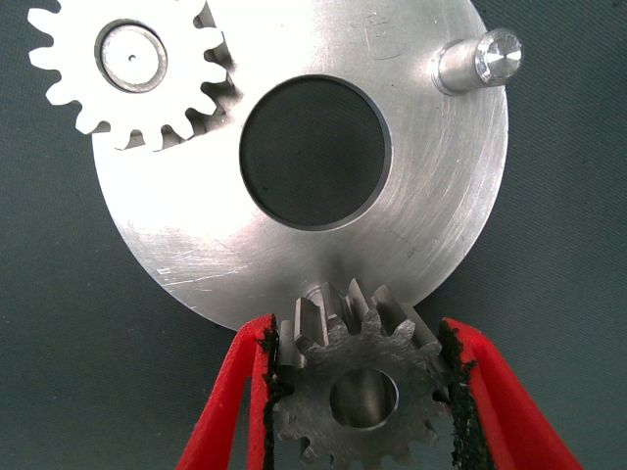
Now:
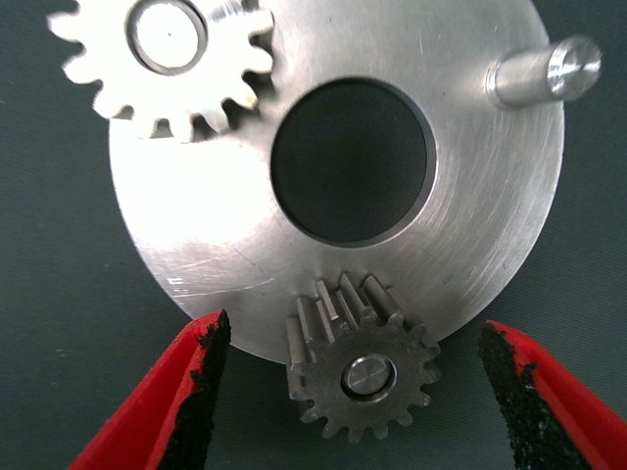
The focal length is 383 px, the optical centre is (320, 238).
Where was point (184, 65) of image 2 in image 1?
[148, 81]
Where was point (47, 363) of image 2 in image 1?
[3, 327]
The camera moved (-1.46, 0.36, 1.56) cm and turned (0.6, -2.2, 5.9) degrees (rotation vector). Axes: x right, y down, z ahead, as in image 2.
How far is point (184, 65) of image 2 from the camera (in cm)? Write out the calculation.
Match in image 1: (148, 81)
Lens distortion: small
Corrected for the turn = (148, 81) rotated by (-0.6, 2.2, -5.9) degrees = (151, 106)
Parallax in y = 106 − 65 = 41 px
Pixels from centre = 106 − 238 = -132 px
Depth = (focal length × move down − pixels from centre × move ahead) / parallax = (383 × 0.36 − (-132) × 1.56) / 41 = (137.88 − (-205.92)) / 41 = 343.8 / 41 = 8.4 cm
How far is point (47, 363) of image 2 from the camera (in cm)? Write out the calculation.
Match in image 1: (3, 327)
Lens distortion: small
Corrected for the turn = (3, 327) rotated by (-0.6, 2.2, -5.9) degrees = (37, 359)
Parallax in x = 37 − 47 = -10 px
Pixels from centre = 37 − 320 = -283 px
Depth = (focal length × move right − pixels from centre × move ahead) / parallax = (383 × (-1.46) − (-283) × 1.56) / (-10) = (-559.18 − (-441.48)) / (-10) = -117.7 / (-10) = 11.8 cm
